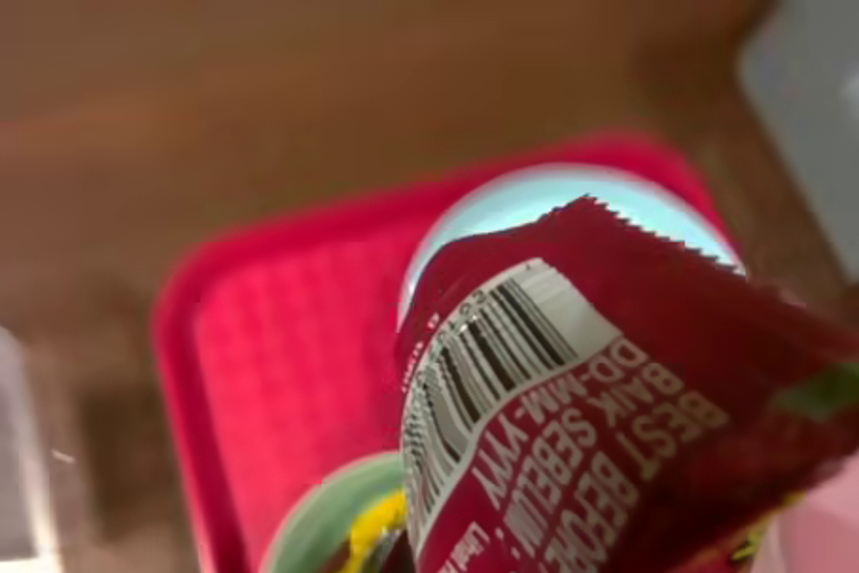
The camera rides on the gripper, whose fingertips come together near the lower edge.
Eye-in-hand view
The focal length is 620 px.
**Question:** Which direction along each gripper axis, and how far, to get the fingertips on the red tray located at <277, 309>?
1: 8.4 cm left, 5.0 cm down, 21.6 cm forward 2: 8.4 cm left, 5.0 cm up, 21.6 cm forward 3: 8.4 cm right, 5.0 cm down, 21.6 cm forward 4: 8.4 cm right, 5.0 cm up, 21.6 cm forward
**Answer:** 1

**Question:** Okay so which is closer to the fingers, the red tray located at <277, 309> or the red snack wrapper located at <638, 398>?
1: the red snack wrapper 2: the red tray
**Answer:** 1

